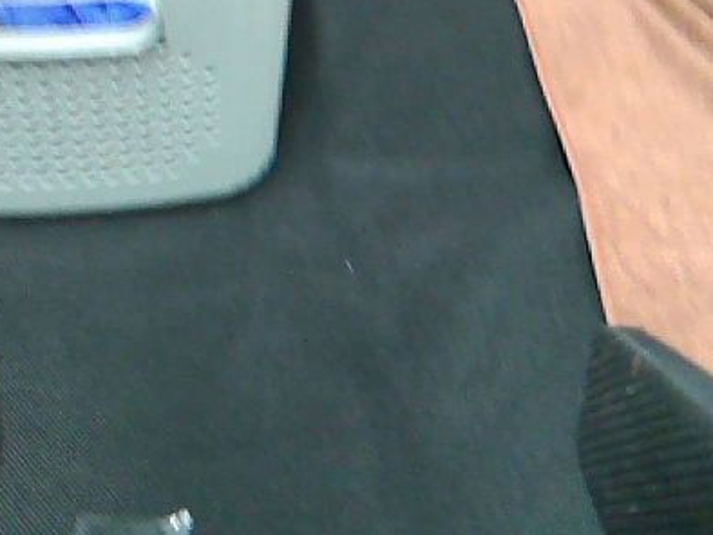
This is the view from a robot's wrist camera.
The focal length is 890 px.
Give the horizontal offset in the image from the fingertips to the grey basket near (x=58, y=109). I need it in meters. 0.101 to the left
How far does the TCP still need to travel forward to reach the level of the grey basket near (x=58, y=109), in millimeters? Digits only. 289
